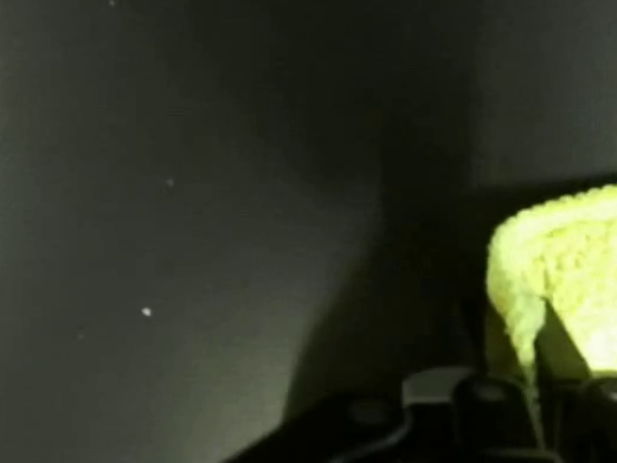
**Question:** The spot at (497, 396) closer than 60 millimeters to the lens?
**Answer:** no

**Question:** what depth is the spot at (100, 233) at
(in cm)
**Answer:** approximately 17.6 centimeters

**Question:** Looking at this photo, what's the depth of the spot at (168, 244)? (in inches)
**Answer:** approximately 7.0 inches

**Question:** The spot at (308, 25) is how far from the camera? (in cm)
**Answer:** approximately 16.0 centimeters

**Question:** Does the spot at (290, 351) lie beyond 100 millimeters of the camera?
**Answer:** yes

